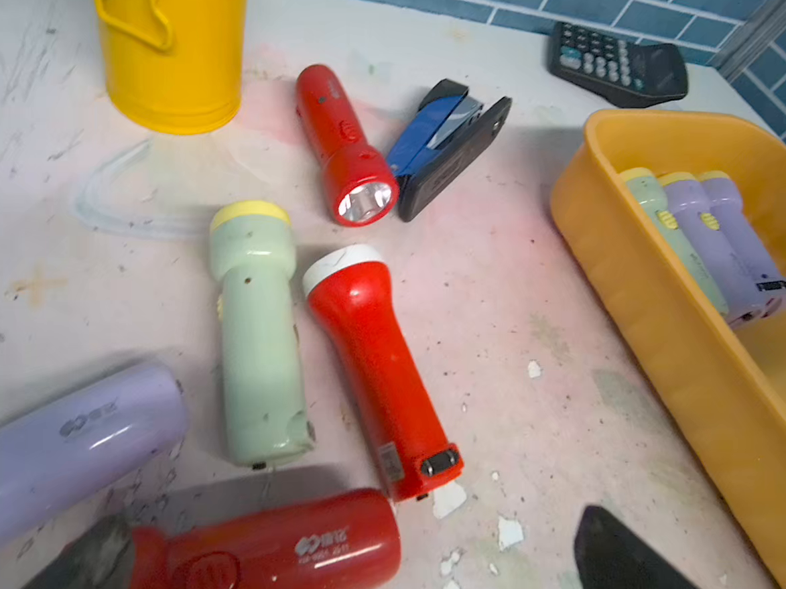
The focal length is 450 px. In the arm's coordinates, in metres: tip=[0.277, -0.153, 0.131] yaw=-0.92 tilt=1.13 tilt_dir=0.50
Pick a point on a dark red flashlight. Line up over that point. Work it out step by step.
Dark red flashlight: pixel (268, 561)
Spot straight below the gripper: (281, 557)
Gap right in the image ≈ -0.005 m
Gap up in the image ≈ -0.001 m
Image right, in the arm's axes = (cos(yaw), sin(yaw)) = (cos(-0.92), sin(-0.92)) = (0.606, -0.796)
Image up, in the arm's axes = (-sin(yaw), cos(yaw)) = (0.796, 0.606)
Move = gap right × image right + gap up × image up = -0.005 × (0.606, -0.796) + (-0.001) × (0.796, 0.606) = (-0.004, 0.003) m
Target = tip + move = (0.277, -0.153) + (-0.004, 0.003) = (0.273, -0.150) m
Distance to move = √((-0.004)² + 0.003²) = 0.005 m
Lined up before the move (within 0.02 m)? 0.005 < 0.02, so yes
